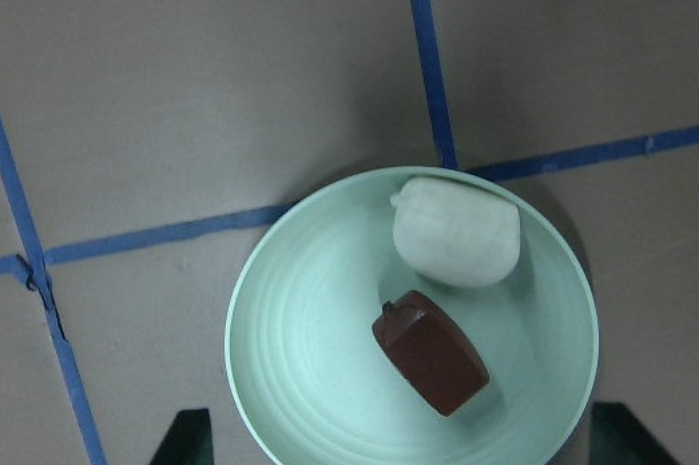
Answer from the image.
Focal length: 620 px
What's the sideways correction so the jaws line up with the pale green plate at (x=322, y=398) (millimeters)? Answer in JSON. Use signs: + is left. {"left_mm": 29}
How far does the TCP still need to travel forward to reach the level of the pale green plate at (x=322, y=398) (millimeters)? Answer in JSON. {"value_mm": 192}
